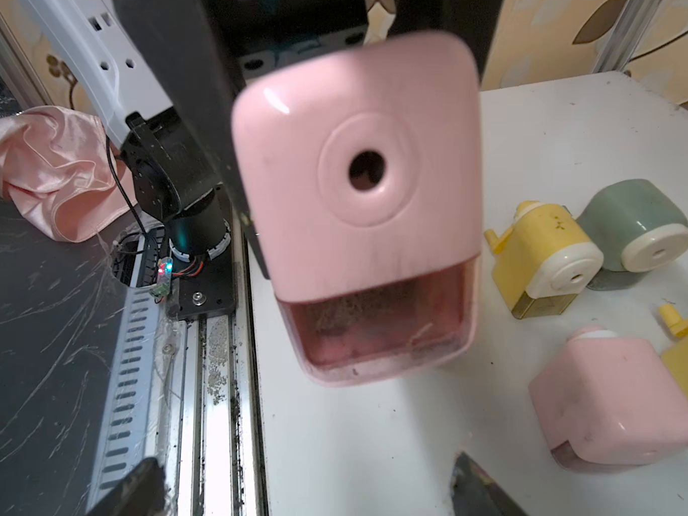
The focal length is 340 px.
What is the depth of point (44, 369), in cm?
32.3
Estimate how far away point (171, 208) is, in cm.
32.3
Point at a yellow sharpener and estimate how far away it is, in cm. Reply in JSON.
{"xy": [547, 255], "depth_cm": 27.9}
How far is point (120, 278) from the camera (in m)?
0.383
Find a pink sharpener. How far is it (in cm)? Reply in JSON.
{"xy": [356, 127], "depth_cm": 6.8}
